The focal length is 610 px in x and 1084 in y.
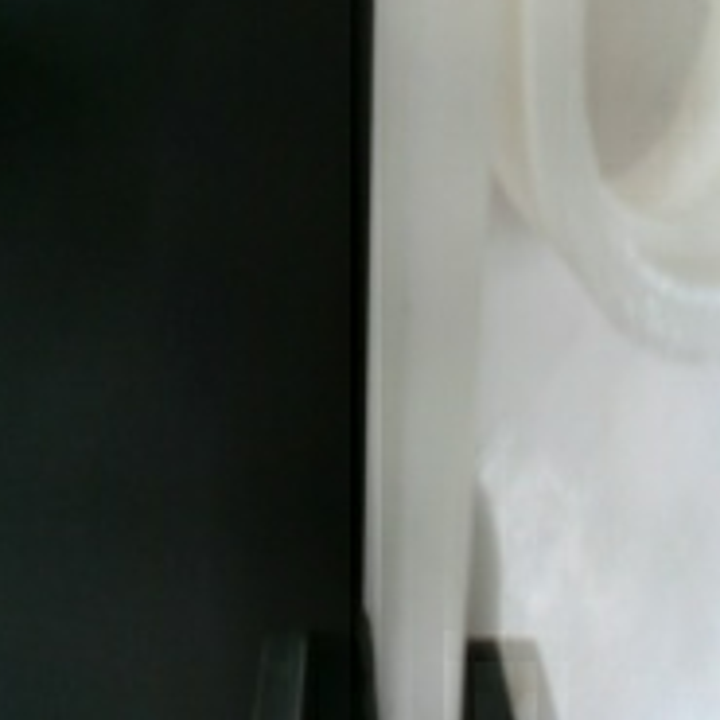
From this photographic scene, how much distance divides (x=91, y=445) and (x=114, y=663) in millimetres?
23

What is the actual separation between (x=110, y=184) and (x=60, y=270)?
1.2 cm

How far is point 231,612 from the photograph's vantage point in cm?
11.4

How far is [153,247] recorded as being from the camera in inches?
4.09

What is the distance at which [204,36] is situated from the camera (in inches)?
3.95

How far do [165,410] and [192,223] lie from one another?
1.9 centimetres

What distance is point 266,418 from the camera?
0.361 ft

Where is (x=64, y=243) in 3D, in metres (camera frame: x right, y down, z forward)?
(-0.049, -0.011, 0.102)

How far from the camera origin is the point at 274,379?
10.9 centimetres

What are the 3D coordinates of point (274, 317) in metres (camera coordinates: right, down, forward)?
(-0.015, -0.004, 0.108)

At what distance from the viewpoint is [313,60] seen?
10.3 centimetres

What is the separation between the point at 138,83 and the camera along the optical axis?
0.327ft

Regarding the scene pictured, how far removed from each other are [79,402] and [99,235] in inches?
0.66

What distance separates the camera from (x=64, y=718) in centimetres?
11.2

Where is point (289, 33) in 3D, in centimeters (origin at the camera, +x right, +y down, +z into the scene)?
(-1.2, -3.1, 10.2)

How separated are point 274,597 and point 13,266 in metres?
0.055

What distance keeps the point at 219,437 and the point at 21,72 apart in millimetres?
46

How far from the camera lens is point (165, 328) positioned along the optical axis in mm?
106
